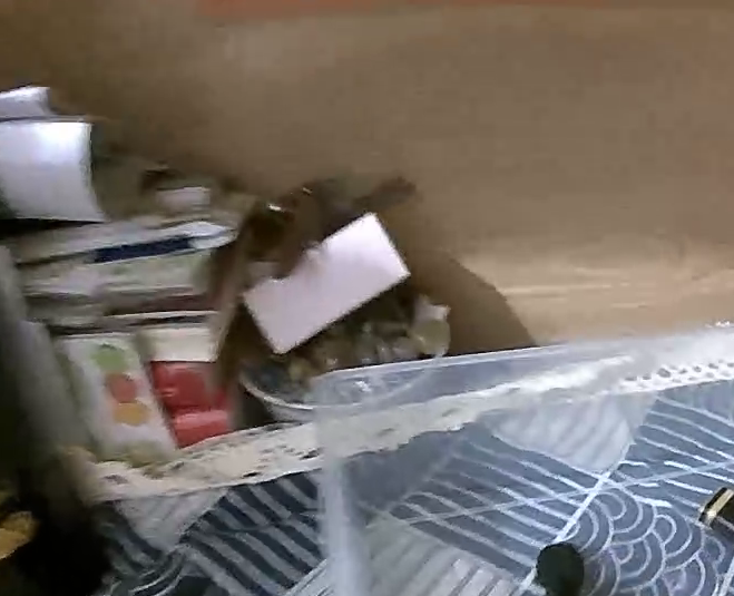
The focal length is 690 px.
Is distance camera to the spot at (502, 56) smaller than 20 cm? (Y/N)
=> N
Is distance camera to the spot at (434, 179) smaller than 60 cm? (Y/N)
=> Y
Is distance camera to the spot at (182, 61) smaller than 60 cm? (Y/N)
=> Y
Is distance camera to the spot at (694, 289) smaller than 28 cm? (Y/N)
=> N
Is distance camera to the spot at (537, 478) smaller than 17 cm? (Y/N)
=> N
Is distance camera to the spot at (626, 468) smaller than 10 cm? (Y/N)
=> N
